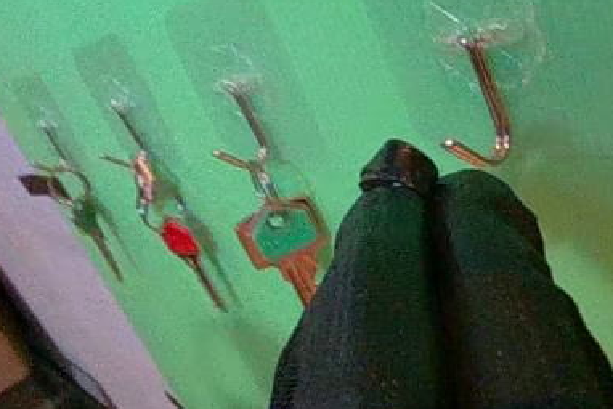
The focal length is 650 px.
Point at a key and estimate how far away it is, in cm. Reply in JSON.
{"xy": [283, 234], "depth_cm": 19.1}
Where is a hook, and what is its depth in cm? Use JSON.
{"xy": [475, 45], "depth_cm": 12.2}
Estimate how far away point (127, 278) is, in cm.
38.0
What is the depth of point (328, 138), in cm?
16.9
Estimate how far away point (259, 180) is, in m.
0.20
